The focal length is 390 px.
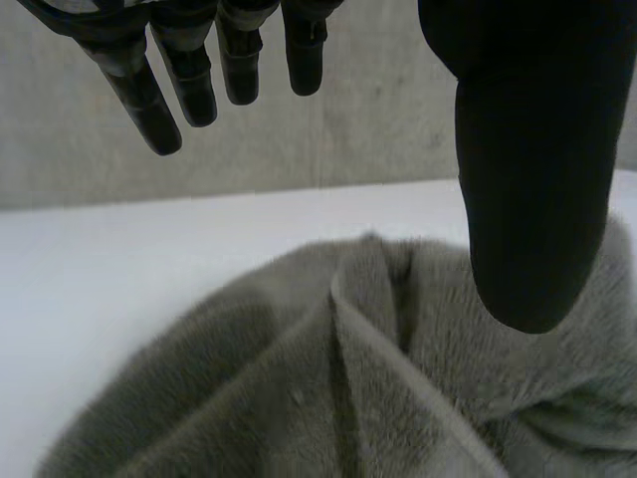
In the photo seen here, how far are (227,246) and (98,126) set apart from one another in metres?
0.25

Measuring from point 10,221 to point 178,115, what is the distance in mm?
267

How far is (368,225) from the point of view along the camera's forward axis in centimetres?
54.0

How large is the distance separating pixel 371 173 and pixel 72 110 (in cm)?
44.8

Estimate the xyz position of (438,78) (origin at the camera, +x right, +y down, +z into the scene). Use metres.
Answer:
(0.193, -0.266, 0.630)

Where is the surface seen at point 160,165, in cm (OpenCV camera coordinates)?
(-23.3, -11.2, 57.2)

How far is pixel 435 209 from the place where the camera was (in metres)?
0.58

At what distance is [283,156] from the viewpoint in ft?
2.01

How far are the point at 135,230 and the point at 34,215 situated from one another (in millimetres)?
151

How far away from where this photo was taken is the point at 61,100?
1.668 feet

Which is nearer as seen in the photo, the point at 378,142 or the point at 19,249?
the point at 19,249

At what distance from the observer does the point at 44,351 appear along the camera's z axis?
35.4 centimetres

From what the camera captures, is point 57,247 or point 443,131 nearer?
point 57,247

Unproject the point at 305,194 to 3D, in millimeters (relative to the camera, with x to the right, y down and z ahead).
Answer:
(-23, -76, 622)

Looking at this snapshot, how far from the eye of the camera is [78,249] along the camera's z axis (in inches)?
18.98

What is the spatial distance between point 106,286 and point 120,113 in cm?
24.9

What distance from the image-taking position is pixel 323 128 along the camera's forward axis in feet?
2.01

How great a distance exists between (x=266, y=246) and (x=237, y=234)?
0.162 feet

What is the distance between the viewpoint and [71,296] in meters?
0.41

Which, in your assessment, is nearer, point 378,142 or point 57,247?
point 57,247

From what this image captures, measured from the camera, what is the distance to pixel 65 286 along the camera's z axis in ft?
1.40
